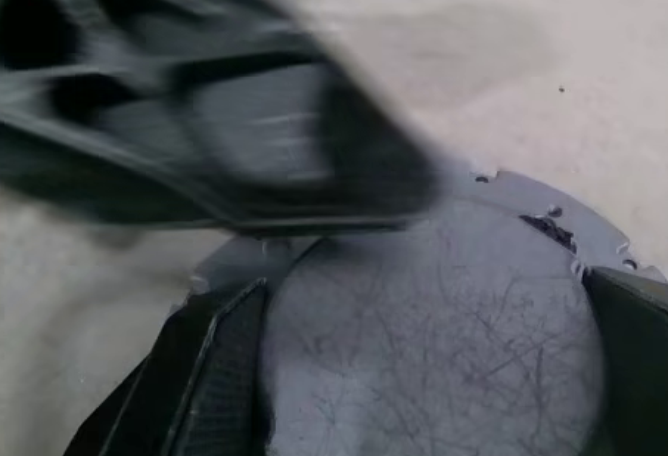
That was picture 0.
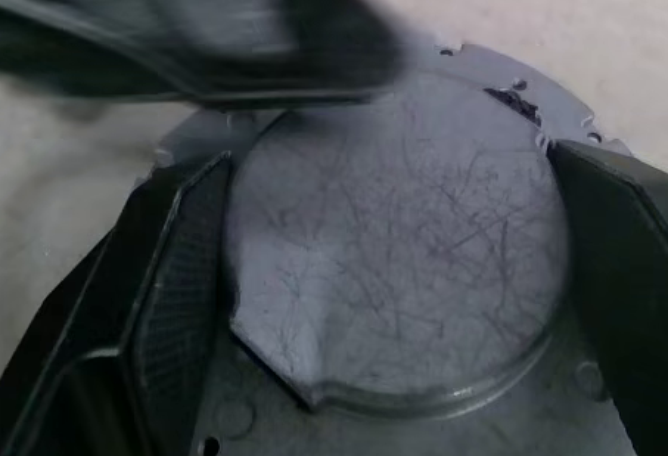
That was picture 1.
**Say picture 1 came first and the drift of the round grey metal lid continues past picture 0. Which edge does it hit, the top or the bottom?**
the bottom

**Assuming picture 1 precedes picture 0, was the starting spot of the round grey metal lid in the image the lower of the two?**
no

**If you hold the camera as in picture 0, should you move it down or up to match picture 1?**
down

